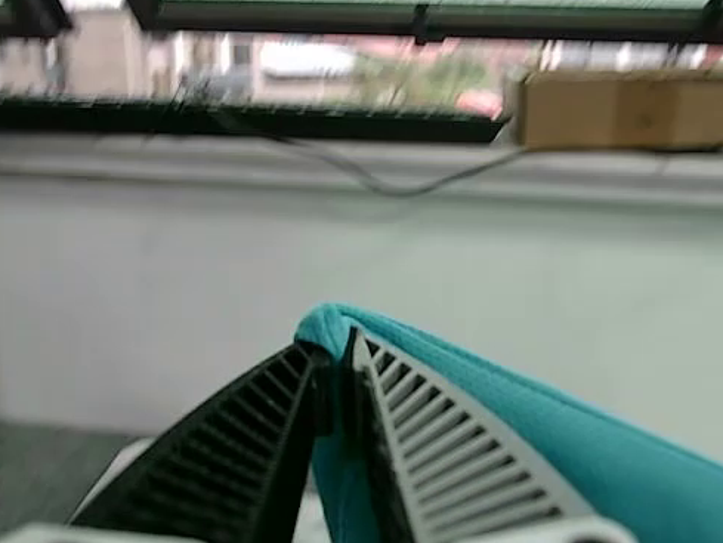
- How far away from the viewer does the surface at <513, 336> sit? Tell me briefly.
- Somewhere near 0.505 metres.
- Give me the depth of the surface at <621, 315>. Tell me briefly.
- It's roughly 0.493 metres from the lens.
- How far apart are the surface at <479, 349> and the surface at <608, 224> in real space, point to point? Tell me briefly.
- I get 0.131 metres.
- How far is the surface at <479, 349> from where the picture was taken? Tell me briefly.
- It's roughly 0.511 metres from the lens.
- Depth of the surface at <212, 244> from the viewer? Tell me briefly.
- 0.497 metres from the camera.
